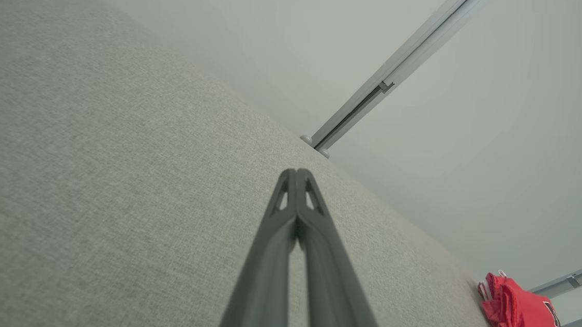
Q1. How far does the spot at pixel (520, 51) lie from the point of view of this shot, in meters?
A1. Somewhere near 0.556 meters.

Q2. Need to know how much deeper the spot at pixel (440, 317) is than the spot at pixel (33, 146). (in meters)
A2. 0.156 meters farther.

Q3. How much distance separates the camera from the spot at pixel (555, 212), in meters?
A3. The spot at pixel (555, 212) sits about 0.759 meters away.

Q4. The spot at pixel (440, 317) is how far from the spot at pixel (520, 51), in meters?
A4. That's roughly 0.636 meters.

